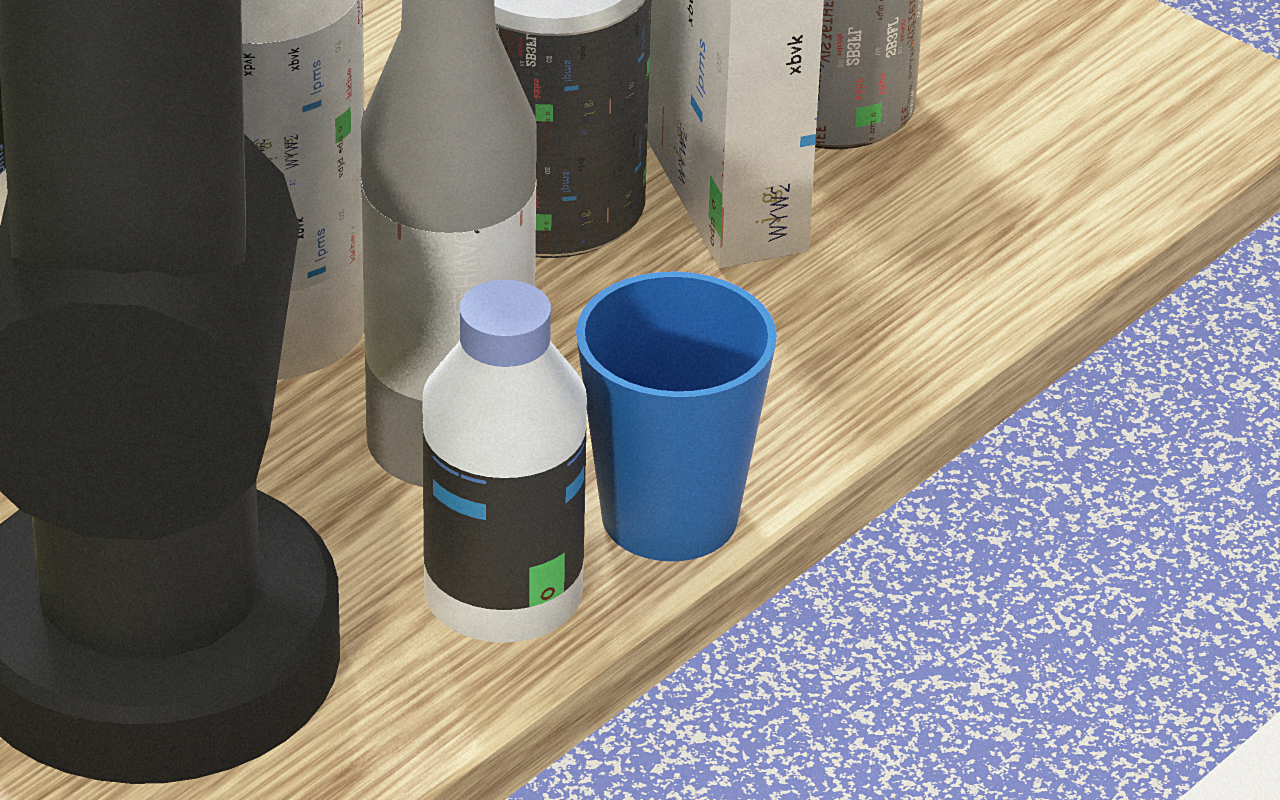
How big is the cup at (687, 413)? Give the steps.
Actual size ≈ 9.9 cm
Endpoints: (667, 272), (707, 554)
Size in the image = √((707 - 667)² + (554 - 272)²) = 285 px
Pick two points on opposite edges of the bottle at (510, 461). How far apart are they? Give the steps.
Actual size ≈ 5.4 cm
Endpoints: (423, 461), (585, 461)
Size in the image = 585 - 423 = 162 px
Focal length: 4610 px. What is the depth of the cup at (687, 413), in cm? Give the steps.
Depth = focal length · actual size / size in the image = 4610 · 9.9 / 285 = 160.1 cm
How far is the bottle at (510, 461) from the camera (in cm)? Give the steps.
Depth = focal length · actual size / size in the image = 4610 · 5.4 / 162 = 153.7 cm
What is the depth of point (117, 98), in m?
1.37
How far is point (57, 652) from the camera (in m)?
1.52
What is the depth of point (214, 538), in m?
1.50
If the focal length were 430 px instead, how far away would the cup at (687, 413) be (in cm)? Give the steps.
Depth = focal length · actual size / size in the image = 430 · 9.9 / 285 = 14.9 cm
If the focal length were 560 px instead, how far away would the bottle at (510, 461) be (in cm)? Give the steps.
Depth = focal length · actual size / size in the image = 560 · 5.4 / 162 = 18.7 cm
